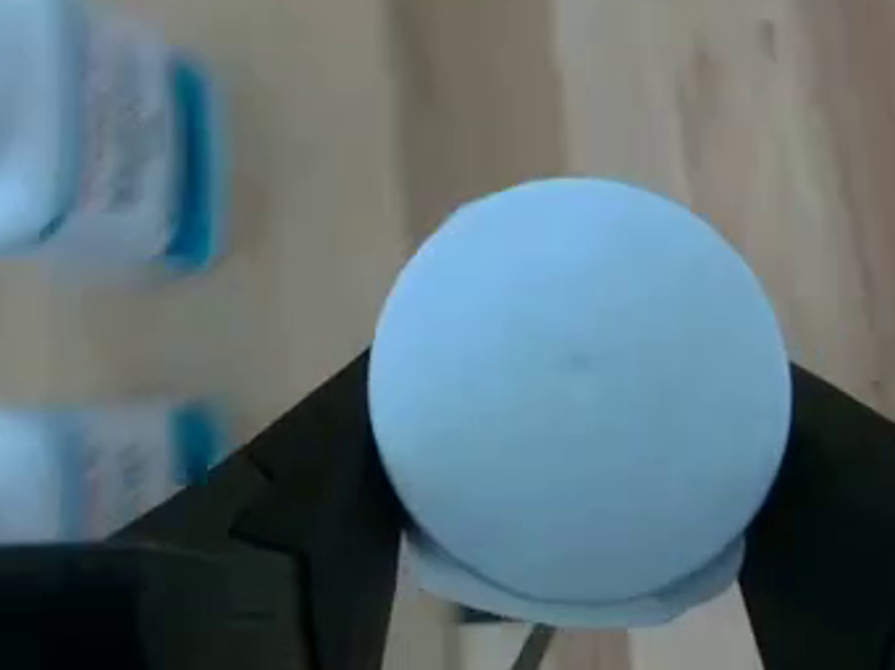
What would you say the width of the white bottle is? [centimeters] Approximately 4.0 cm.
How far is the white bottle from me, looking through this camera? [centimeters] That's 7.9 cm.
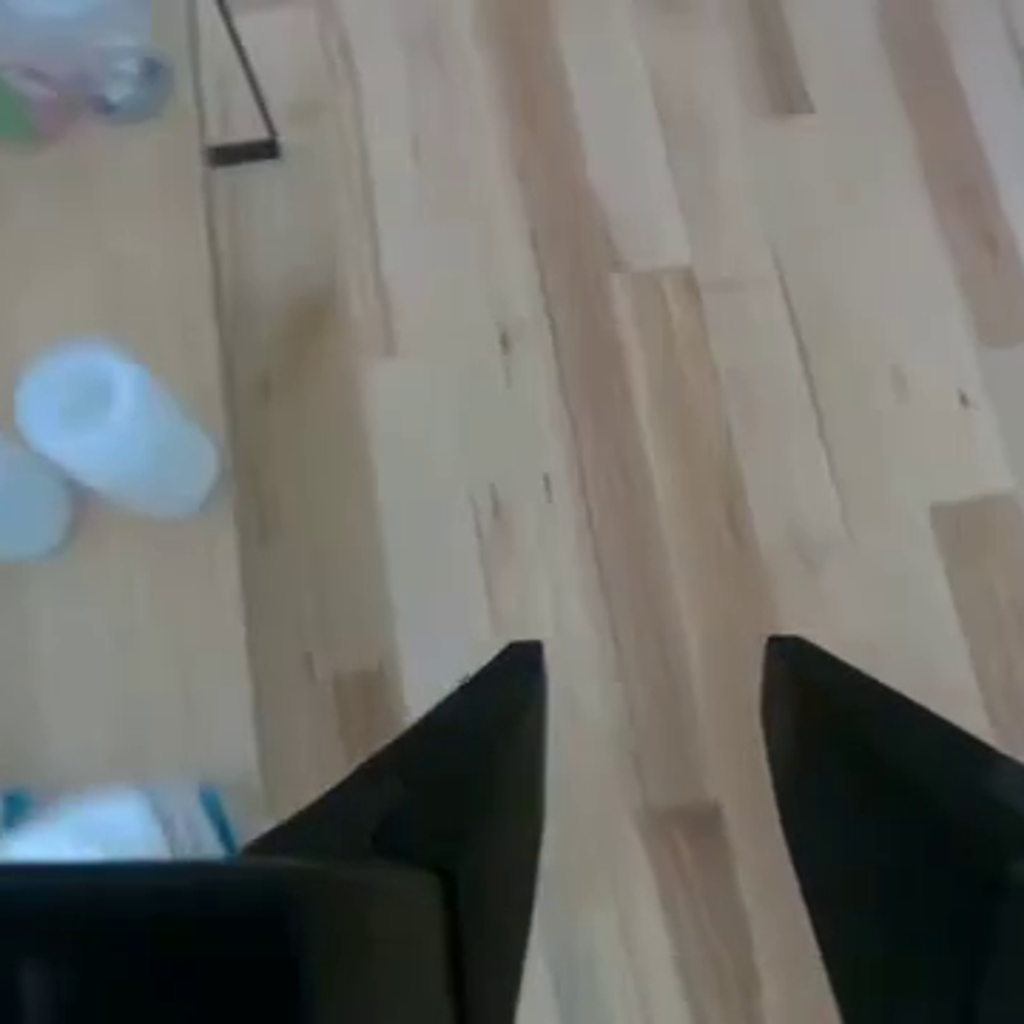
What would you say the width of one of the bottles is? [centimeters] Approximately 3.6 cm.
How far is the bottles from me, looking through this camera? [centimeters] That's 23.9 cm.
